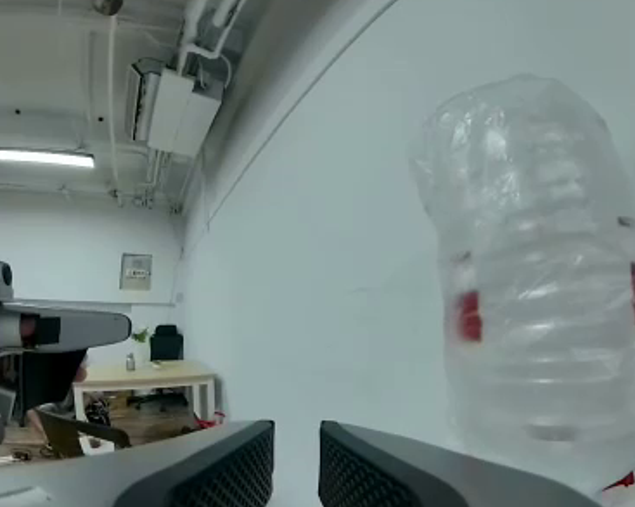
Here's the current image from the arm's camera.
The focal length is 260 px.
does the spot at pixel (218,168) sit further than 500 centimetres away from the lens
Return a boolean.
False
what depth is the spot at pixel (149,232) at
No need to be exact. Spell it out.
Three hundred sixty-four centimetres
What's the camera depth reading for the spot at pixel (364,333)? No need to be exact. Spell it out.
Sixty-nine centimetres
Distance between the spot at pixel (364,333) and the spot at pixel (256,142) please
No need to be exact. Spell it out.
One hundred thirty-eight centimetres
